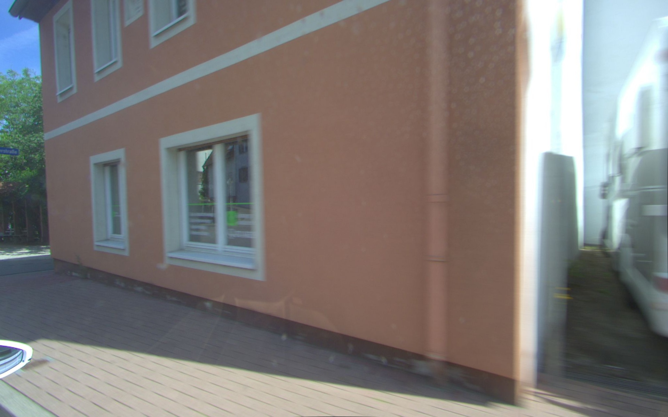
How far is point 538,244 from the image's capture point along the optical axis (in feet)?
21.6

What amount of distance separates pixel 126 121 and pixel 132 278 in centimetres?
245

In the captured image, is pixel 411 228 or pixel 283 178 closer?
pixel 411 228

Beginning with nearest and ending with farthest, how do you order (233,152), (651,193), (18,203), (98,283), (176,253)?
(651,193) < (233,152) < (176,253) < (98,283) < (18,203)

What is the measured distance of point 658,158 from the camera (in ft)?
8.33

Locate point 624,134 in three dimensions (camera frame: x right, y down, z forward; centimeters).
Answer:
(224, -60, 264)

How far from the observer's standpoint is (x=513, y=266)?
4.90 metres

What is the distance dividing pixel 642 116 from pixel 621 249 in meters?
0.98

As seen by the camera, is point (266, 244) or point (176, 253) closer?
point (266, 244)

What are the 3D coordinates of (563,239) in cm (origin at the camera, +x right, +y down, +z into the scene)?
(633, 67, 946)

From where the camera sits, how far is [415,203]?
8.51 ft

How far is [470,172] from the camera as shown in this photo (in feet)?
10.3

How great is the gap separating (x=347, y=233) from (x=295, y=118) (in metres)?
1.20

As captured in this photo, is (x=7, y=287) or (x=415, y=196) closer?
(x=415, y=196)

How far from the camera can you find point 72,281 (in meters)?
6.64

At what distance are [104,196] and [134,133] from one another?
8.59 feet

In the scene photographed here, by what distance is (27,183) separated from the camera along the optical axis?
16.1 meters

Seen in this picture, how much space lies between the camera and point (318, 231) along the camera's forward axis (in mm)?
3195

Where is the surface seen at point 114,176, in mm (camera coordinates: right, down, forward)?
(-3762, -633, 5858)

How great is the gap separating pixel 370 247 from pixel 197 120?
9.46 ft

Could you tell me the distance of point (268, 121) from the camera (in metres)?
3.51

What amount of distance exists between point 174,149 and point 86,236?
3.58 m

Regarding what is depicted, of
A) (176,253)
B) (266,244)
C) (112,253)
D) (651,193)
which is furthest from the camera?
(112,253)
